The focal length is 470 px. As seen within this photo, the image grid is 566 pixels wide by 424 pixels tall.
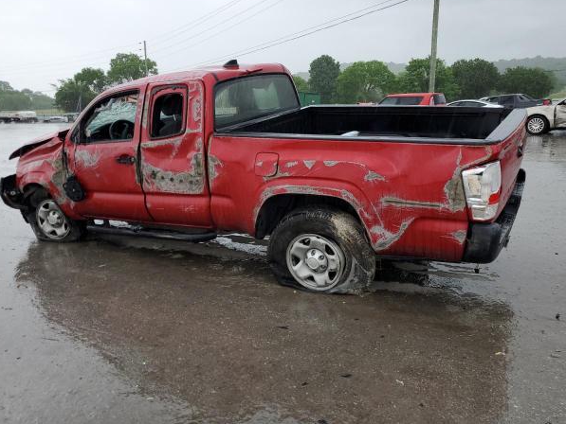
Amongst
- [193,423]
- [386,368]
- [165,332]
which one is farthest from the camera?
[165,332]

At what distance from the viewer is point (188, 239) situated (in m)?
4.62

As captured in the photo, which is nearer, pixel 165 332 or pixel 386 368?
pixel 386 368

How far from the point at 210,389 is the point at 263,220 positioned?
167cm

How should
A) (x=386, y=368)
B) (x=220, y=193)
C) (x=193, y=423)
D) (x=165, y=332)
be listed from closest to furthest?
(x=193, y=423) → (x=386, y=368) → (x=165, y=332) → (x=220, y=193)

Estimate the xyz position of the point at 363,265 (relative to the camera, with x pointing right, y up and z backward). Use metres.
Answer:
(0.65, -0.43, -3.83)

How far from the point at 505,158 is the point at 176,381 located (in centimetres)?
267

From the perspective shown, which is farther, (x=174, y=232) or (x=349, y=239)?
(x=174, y=232)

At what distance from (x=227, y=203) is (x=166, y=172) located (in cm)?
71

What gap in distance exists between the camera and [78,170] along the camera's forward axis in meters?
5.13

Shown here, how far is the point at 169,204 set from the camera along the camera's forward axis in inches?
180

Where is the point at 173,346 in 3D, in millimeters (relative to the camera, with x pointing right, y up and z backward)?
(-757, -937, -3285)

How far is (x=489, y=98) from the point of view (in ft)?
97.9

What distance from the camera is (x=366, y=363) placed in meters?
3.01

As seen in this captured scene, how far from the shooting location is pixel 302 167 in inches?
146

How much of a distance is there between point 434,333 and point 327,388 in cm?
104

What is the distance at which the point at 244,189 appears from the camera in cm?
404

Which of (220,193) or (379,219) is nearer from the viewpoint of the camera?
(379,219)

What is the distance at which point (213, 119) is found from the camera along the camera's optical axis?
4249 mm

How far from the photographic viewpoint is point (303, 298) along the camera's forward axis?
13.0 feet

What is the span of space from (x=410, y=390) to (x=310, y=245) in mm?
1520

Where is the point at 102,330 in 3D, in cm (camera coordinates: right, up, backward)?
(-135, -89, -355)

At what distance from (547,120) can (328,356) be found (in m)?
16.0
